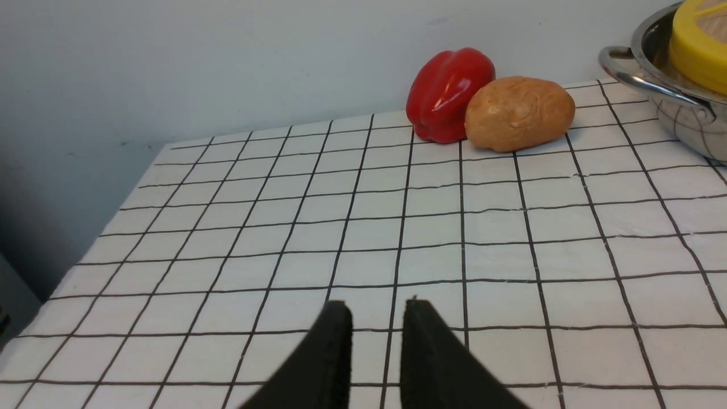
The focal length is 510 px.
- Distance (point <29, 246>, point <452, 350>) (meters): 0.910
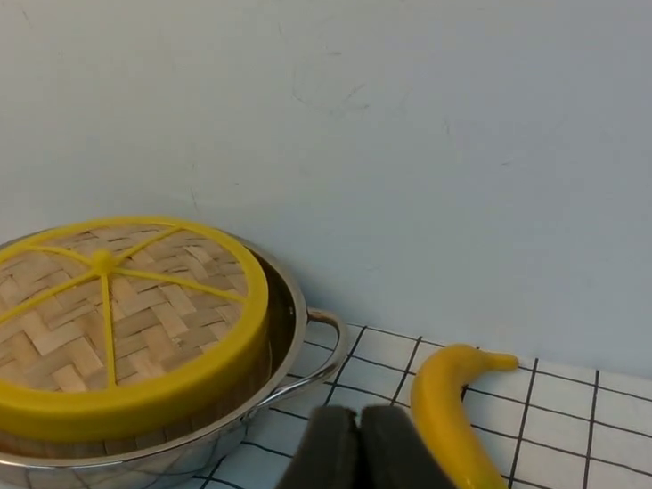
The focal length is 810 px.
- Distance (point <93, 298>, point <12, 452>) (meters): 0.107
